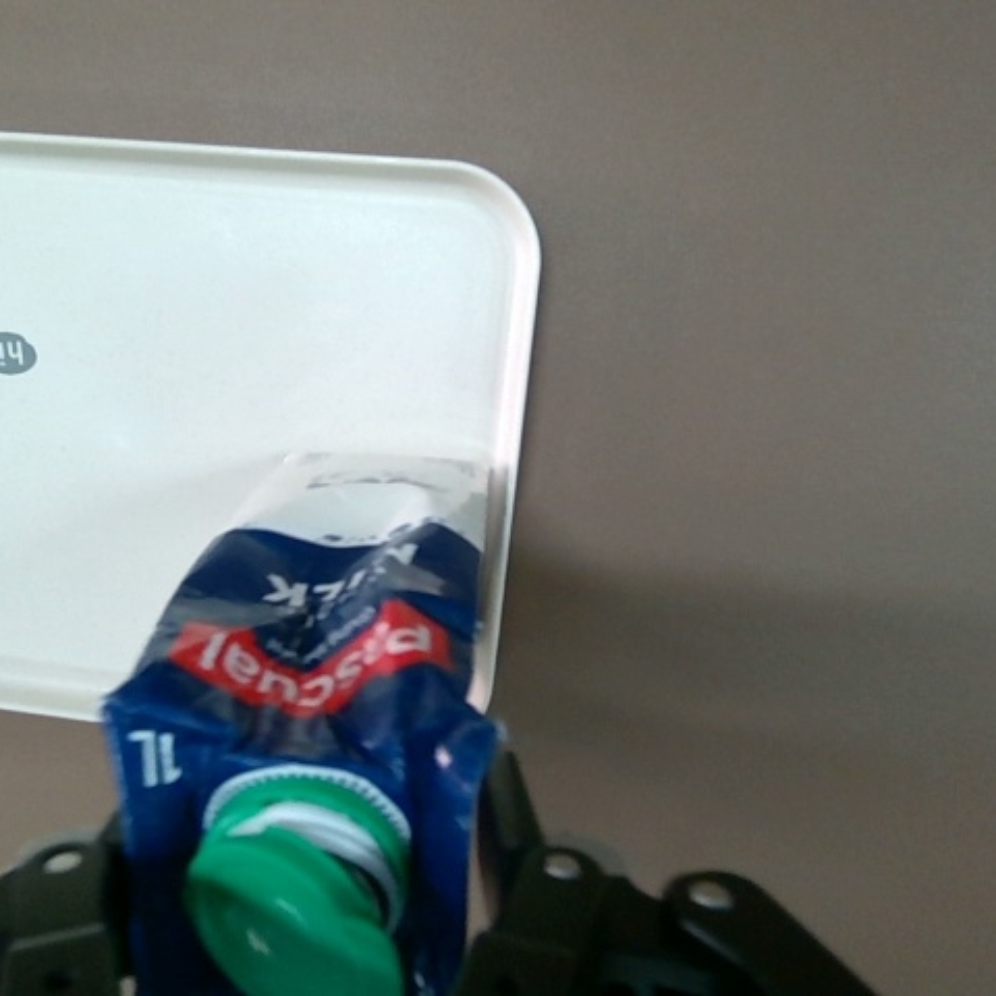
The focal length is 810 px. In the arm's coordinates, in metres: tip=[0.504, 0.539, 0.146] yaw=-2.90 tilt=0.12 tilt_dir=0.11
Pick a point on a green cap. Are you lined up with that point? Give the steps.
Green cap: pixel (295, 907)
Where the gripper would land: (340, 793)
Offset right in the picture ≈ 0.004 m
Offset up in the picture ≈ 0.010 m (as if seen from straight overhead; perspective puts the point's pixel below the landing spot)
Picture right, in the arm's axes = (cos(yaw), sin(yaw)) = (cos(-2.90), sin(-2.90)) = (-0.971, -0.239)
Picture up, in the arm's axes = (-sin(yaw), cos(yaw)) = (0.239, -0.971)
Move = offset right × picture right + offset up × picture up = 0.004 × (-0.971, -0.239) + 0.010 × (0.239, -0.971) = (-0.001, -0.011) m
New position = tip + move = (0.504, 0.539) + (-0.001, -0.011) = (0.503, 0.528) m
Length of the move = √((-0.001)² + (-0.011)²) = 0.011 m
Lined up (within 0.02 m)? 0.011 < 0.02, so yes
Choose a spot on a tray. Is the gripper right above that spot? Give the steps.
Tray: pixel (98, 459)
Where the gripper would land: (340, 793)
Offset right in the picture ≈ -0.119 m
Offset up in the picture ≈ 0.062 m
Picture right, in the arm's axes = (cos(yaw), sin(yaw)) = (cos(-2.90), sin(-2.90)) = (-0.971, -0.239)
Picture up, in the arm's axes = (-sin(yaw), cos(yaw)) = (0.239, -0.971)
Move = offset right × picture right + offset up × picture up = -0.119 × (-0.971, -0.239) + 0.062 × (0.239, -0.971) = (0.130, -0.032) m
New position = tip + move = (0.504, 0.539) + (0.130, -0.032) = (0.634, 0.507) m
Length of the move = √(0.130² + (-0.032)²) = 0.134 m
Lined up (within 0.02 m)? 0.134 ≥ 0.02, so no
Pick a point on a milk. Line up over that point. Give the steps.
Milk: pixel (308, 665)
Where the gripper would land: (340, 793)
Offset right in the picture ≈ -0.001 m
Offset up in the picture ≈ 0.035 m
Picture right, in the arm's axes = (cos(yaw), sin(yaw)) = (cos(-2.90), sin(-2.90)) = (-0.971, -0.239)
Picture up, in the arm's axes = (-sin(yaw), cos(yaw)) = (0.239, -0.971)
Move = offset right × picture right + offset up × picture up = -0.001 × (-0.971, -0.239) + 0.035 × (0.239, -0.971) = (0.009, -0.034) m
New position = tip + move = (0.504, 0.539) + (0.009, -0.034) = (0.513, 0.505) m
Length of the move = √(0.009² + (-0.034)²) = 0.035 m
Lined up before the move (within 0.02 m)? 0.035 ≥ 0.02, so no
